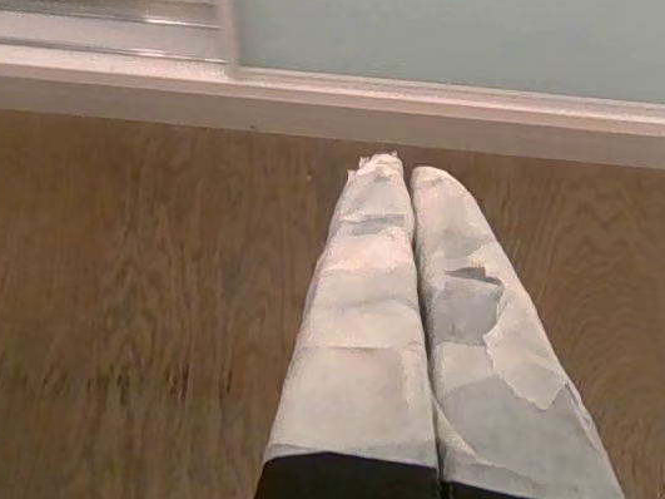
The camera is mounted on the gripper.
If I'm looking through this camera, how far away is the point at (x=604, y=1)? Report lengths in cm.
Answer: Roughly 64.7 centimeters
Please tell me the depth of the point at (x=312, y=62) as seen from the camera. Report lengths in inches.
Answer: Roughly 29.5 inches
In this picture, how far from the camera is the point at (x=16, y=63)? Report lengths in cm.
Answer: Roughly 75.9 centimeters
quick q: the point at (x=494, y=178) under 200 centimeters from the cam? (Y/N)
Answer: Y
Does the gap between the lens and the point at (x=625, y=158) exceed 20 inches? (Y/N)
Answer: Y
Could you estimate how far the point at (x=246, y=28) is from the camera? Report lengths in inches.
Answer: Roughly 28.0 inches
